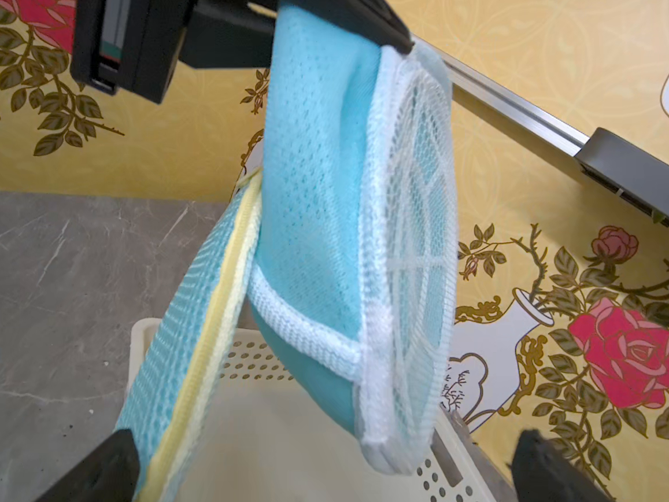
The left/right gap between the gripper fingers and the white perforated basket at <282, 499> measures 0.04 m to the left.
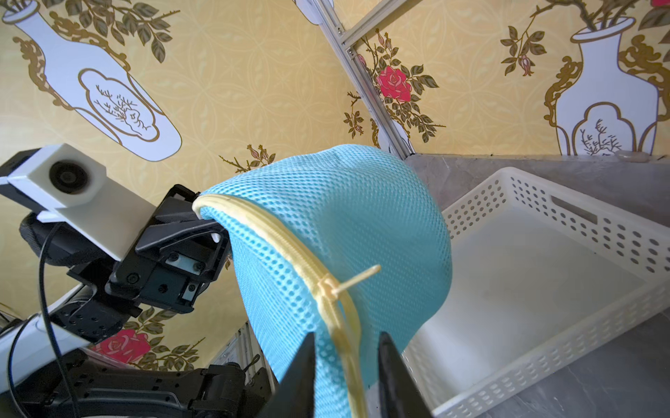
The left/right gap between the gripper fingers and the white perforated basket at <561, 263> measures 0.33 m to the right.
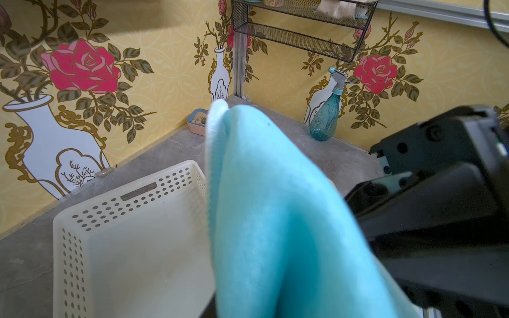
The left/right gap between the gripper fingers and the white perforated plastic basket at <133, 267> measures 0.23 m to the left.
